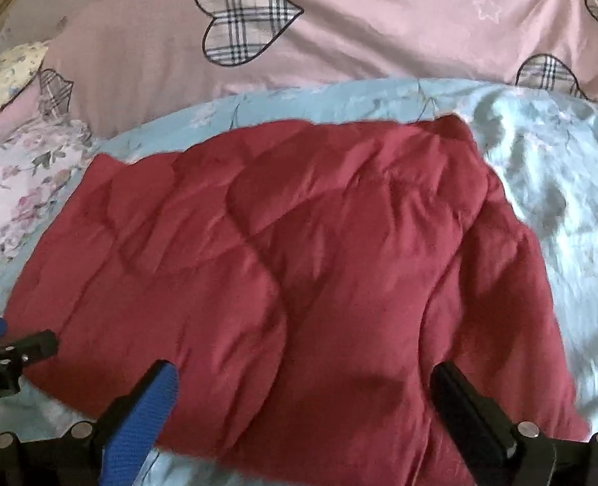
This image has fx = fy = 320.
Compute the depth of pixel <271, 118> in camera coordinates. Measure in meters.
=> 0.514
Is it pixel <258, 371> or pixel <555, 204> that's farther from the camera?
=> pixel <555, 204>
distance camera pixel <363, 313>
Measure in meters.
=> 0.141
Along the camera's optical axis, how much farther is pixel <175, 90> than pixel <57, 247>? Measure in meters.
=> 0.317
